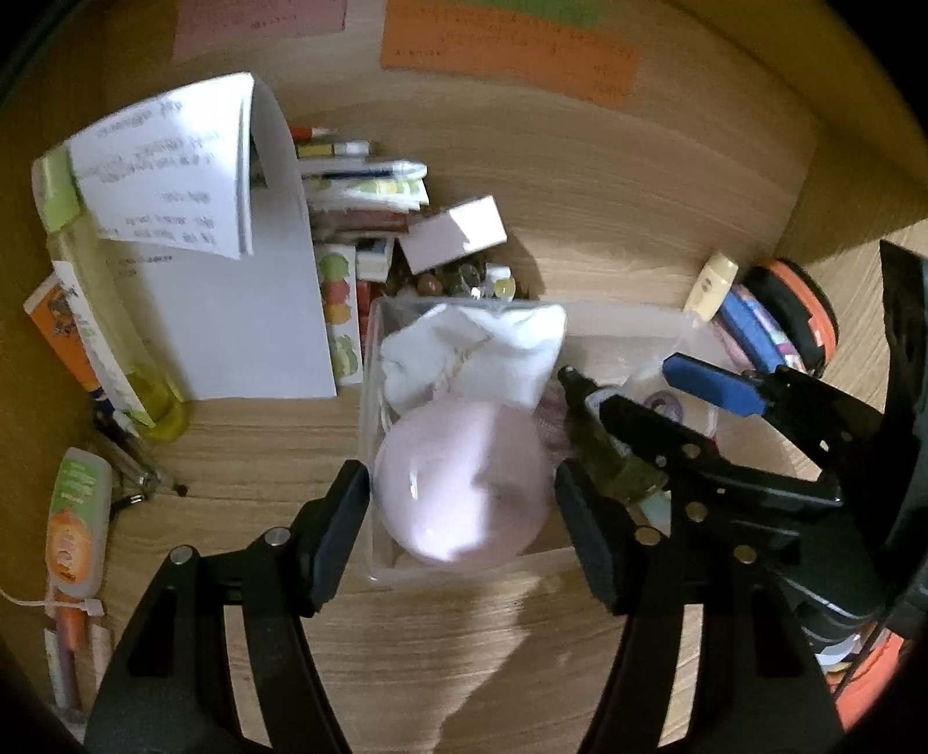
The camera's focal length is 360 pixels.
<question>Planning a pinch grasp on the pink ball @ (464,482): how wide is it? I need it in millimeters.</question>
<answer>Roughly 51 mm.</answer>
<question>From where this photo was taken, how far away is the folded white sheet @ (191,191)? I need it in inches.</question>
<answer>It's about 3.6 in away.</answer>
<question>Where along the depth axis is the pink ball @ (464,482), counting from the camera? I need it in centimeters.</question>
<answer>8.6 cm or so.</answer>
